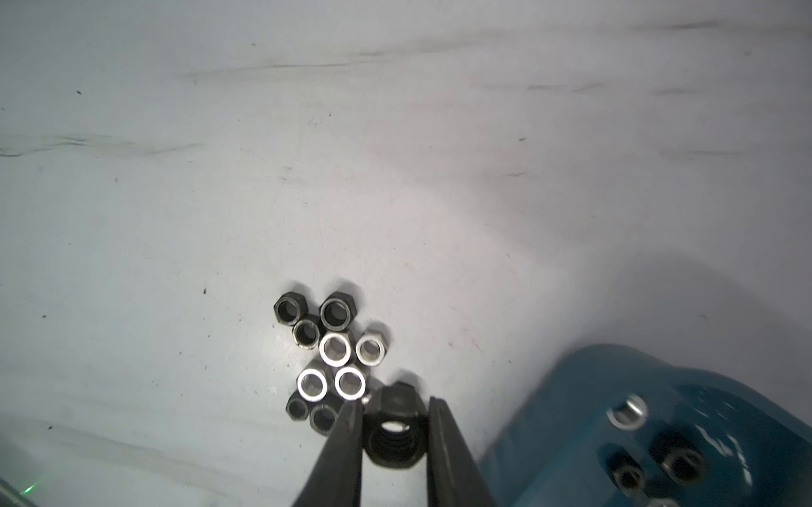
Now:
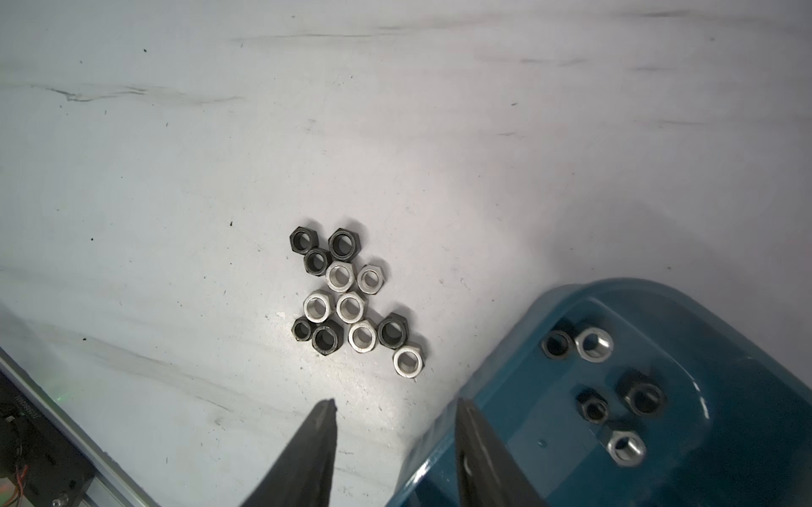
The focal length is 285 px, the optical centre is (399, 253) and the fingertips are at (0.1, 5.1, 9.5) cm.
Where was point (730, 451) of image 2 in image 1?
out of view
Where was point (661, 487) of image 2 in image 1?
out of view
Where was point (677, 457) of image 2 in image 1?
out of view
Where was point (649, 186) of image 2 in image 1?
[682, 230]
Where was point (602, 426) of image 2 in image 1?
[636, 493]
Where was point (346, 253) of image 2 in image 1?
[341, 320]
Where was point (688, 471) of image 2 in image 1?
out of view
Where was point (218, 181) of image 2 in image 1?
[183, 243]
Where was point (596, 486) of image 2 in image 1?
out of view
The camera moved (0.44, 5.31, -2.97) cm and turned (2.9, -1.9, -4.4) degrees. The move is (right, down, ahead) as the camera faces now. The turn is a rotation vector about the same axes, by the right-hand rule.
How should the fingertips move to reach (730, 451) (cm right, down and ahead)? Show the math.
Match in image 1: out of view, so can't triangulate
Depth ≈ 18.8 cm
Right of the camera ≈ 22.0 cm
Down from the camera ≈ 12.2 cm
From the fingertips = (right, down, depth) - fingertips = (22.0, 12.2, 18.8) - (0.1, 5.1, 9.5) = (21.9, 7.1, 9.3) cm
Between the fingers? no
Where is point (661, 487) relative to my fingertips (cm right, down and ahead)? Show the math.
Match in image 1: out of view, so can't triangulate
Depth ≈ 20.3 cm
Right of the camera ≈ 18.8 cm
Down from the camera ≈ 15.6 cm
From the fingertips = (right, down, depth) - fingertips = (18.8, 15.6, 20.3) - (0.1, 5.1, 9.5) = (18.7, 10.5, 10.8) cm
Between the fingers? no
